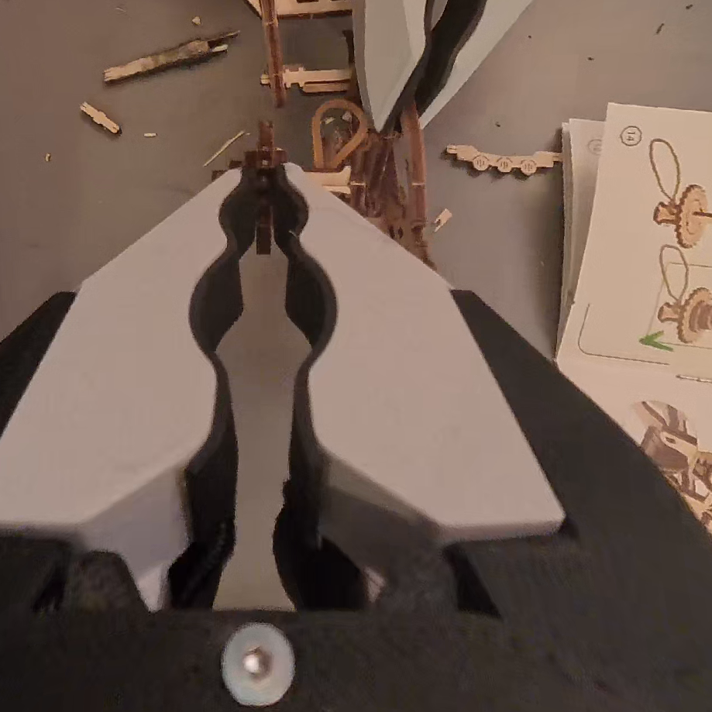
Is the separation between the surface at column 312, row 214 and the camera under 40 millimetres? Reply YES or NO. NO.
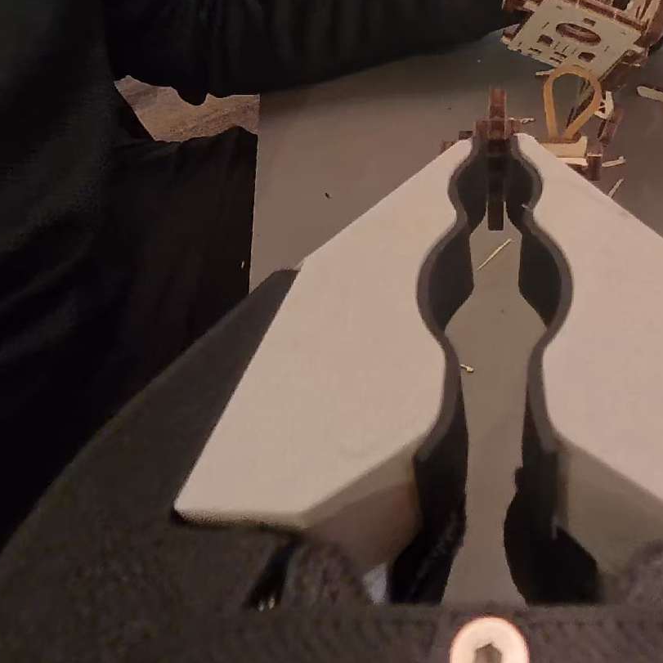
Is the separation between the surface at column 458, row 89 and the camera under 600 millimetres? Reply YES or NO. YES.
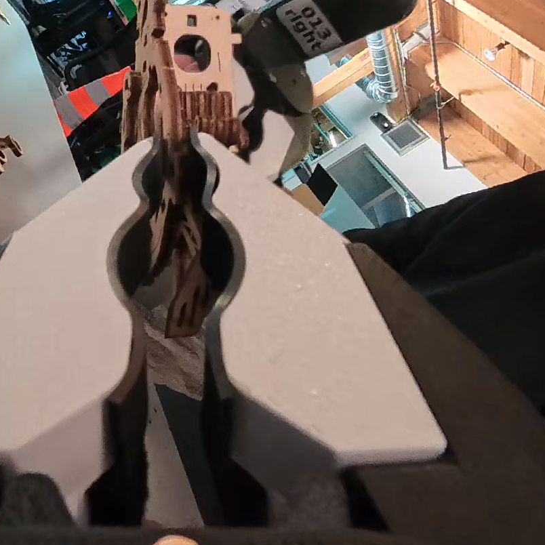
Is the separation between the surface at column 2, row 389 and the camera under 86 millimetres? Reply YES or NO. YES.
